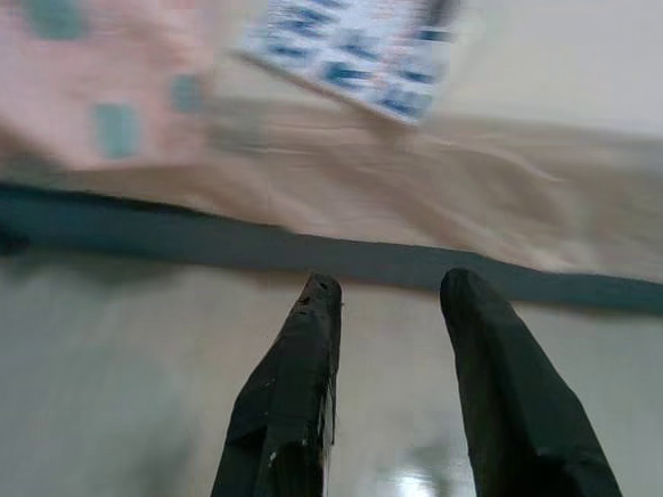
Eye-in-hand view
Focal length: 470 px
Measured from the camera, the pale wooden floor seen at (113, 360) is 810 mm away.
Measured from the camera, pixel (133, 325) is 832 mm away.
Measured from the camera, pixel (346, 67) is 467 mm away.
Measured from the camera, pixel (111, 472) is 754 mm away.
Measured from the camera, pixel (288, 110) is 482 mm away.
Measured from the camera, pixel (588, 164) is 478 mm away.
